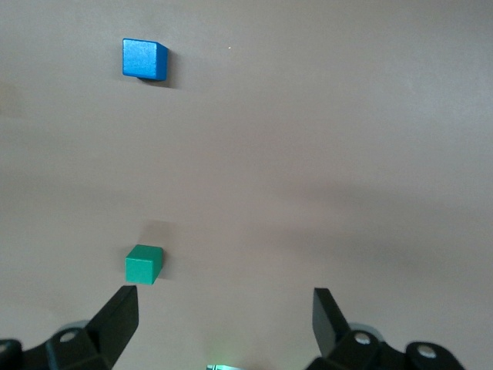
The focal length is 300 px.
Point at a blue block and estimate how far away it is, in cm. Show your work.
Location: (144, 57)
Opposite edges: (123, 57), (166, 62)
Size in the image = sqrt((166 - 123)**2 + (62 - 57)**2) = 43 px
Real size ~ 6.1 cm
Depth = focal length * real size / size in the image = 300 * 6.1 / 43 = 42.6 cm
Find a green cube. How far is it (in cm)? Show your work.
Location: (144, 260)
Opposite edges: (141, 282), (145, 246)
Size in the image = sqrt((145 - 141)**2 + (282 - 246)**2) = 36 px
Real size ~ 6.5 cm
Depth = focal length * real size / size in the image = 300 * 6.5 / 36 = 54.2 cm
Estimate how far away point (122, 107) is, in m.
0.48
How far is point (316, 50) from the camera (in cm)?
45.1
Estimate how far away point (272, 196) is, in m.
0.52
